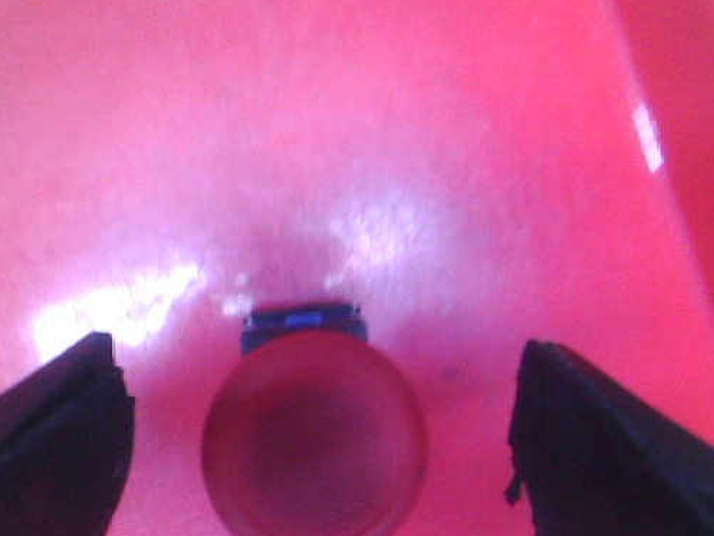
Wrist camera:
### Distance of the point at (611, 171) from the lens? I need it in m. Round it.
Roughly 0.20 m.

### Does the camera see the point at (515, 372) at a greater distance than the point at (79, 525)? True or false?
True

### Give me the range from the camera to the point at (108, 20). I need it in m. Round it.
0.19 m from the camera.

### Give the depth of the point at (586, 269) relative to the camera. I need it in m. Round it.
Close to 0.20 m.

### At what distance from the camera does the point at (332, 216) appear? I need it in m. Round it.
Approximately 0.19 m.

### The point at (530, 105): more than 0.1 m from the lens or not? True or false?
True

